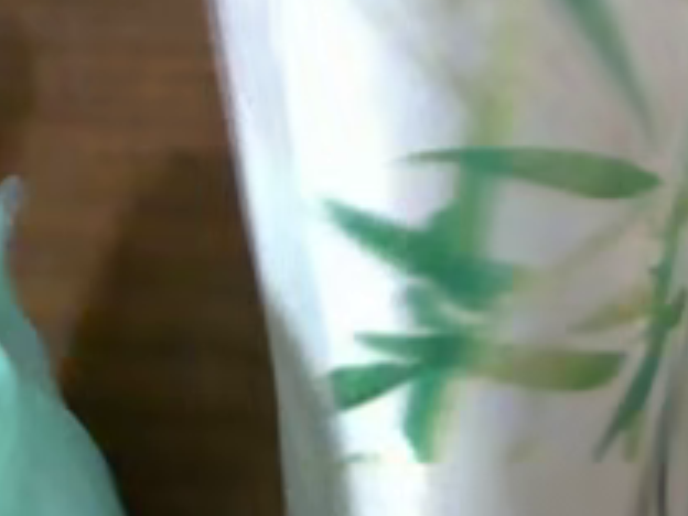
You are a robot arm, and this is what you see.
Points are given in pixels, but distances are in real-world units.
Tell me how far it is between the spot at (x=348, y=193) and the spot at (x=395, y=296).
8 millimeters

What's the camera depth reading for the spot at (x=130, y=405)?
140 millimeters

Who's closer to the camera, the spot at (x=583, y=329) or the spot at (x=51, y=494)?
The spot at (x=583, y=329)

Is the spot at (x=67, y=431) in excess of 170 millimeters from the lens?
No

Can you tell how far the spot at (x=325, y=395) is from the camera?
74 millimeters

